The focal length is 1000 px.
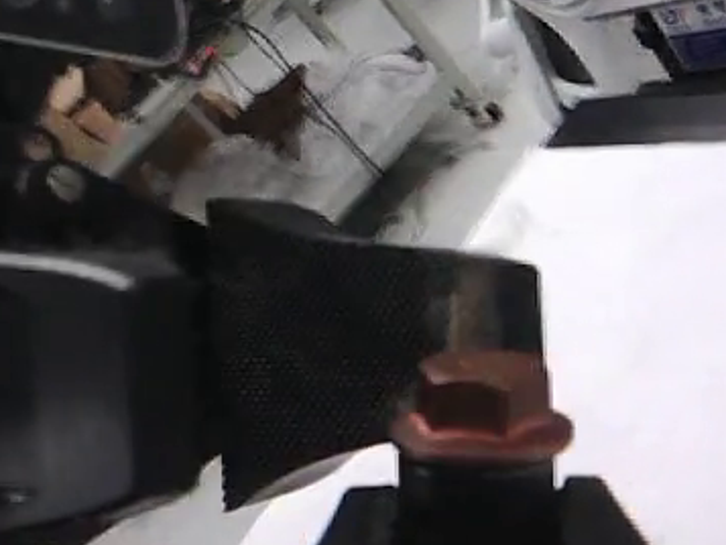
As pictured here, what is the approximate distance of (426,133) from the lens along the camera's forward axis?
3.121 m

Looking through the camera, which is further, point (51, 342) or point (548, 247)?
point (548, 247)

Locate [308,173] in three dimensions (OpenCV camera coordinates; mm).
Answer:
(-153, -278, 2855)

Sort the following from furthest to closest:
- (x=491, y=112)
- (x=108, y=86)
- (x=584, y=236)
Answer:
1. (x=491, y=112)
2. (x=108, y=86)
3. (x=584, y=236)

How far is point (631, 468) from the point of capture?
1.804ft

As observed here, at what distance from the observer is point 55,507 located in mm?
138

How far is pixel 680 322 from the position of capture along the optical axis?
0.604 metres

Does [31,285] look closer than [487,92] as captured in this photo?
Yes

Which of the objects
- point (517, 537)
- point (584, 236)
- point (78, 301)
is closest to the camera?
point (517, 537)

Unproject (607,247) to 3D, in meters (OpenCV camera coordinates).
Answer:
(0.177, -0.019, 0.711)

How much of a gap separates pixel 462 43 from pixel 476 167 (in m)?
0.764

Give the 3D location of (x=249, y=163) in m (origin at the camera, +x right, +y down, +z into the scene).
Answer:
(-0.329, -0.318, 2.980)

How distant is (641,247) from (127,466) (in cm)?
59.1

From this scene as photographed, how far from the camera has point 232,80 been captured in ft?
10.975

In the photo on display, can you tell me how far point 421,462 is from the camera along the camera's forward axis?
0.106 meters

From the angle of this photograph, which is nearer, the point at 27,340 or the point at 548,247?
the point at 27,340

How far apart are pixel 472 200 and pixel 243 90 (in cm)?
108.5

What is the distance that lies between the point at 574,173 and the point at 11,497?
28.11 inches

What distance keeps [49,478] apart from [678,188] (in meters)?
0.627

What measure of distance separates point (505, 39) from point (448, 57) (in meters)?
1.259

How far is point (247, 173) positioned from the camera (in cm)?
294.2

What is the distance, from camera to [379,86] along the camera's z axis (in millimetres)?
3018

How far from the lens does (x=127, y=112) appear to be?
251.4 centimetres
